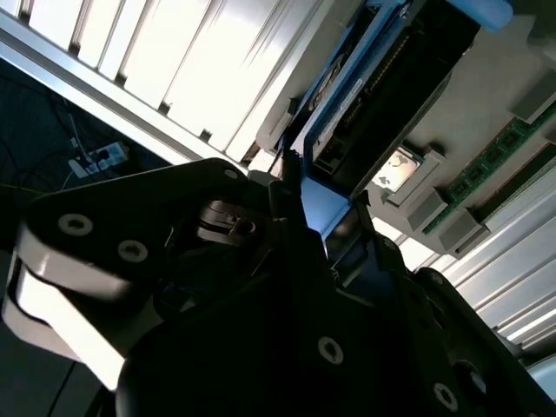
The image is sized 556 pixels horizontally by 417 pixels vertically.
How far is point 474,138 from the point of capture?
0.852ft

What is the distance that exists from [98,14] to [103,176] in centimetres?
106.4

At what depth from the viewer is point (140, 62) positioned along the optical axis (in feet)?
0.86

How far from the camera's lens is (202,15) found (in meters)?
0.24

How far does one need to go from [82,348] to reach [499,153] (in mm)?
276

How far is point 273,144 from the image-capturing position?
0.27 m

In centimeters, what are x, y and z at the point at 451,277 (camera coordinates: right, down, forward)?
(17.1, 6.9, 33.3)

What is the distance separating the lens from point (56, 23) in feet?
0.83

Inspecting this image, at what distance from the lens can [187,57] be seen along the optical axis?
0.26m

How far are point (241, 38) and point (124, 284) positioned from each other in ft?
0.75

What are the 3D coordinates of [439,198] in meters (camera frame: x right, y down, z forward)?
(0.128, -0.007, 0.270)

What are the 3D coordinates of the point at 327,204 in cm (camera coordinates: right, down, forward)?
(1.9, -0.1, 13.0)

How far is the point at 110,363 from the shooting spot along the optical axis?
0.06 m

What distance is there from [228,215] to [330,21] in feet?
0.61

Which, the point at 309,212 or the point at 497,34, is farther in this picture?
the point at 497,34

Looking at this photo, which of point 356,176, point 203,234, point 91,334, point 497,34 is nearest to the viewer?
point 91,334

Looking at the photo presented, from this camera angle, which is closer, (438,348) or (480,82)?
(438,348)

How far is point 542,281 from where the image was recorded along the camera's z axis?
1.065 ft

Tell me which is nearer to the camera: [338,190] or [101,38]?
[338,190]

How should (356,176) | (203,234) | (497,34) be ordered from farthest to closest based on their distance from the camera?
(497,34)
(356,176)
(203,234)

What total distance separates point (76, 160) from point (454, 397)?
1346 millimetres

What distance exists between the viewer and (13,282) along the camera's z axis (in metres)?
0.07

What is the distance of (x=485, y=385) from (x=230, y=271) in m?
0.07
